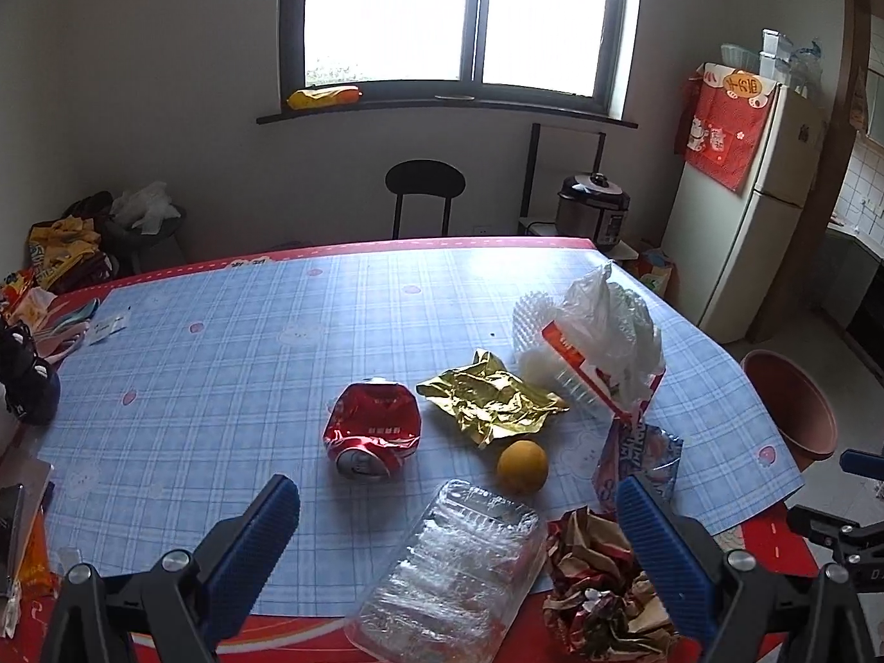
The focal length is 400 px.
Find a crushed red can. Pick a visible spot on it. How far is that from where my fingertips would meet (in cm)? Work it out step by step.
Where the fingertips would meet: at (457, 472), depth ≈ 13.1 cm
Crushed red can: at (374, 425), depth ≈ 38.3 cm
Forward = object depth − fingertip depth = 38.3 − 13.1 = 25.2 cm
Right of the fingertips ≈ -8.3 cm
Down from the fingertips ≈ 2.1 cm
Distance = √(forward² + right² + down²) = √(25.2² + (-8.3)² + 2.1²) = 26.6 cm
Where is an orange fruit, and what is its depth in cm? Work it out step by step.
Location: (524, 460)
Edge pixels: (522, 440), (522, 493)
Span in pixels = 493 − 440 = 53 px
Actual span ≈ 4.9 cm
Depth = focal length × actual span / span in pixels = 400 × 4.9 / 53 = 37.0 cm
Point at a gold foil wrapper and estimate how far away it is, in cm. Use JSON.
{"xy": [492, 405], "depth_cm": 43.9}
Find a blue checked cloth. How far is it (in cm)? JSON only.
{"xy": [225, 376], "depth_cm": 45.1}
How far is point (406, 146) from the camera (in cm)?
127.5
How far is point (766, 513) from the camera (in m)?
0.336
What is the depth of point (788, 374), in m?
0.598
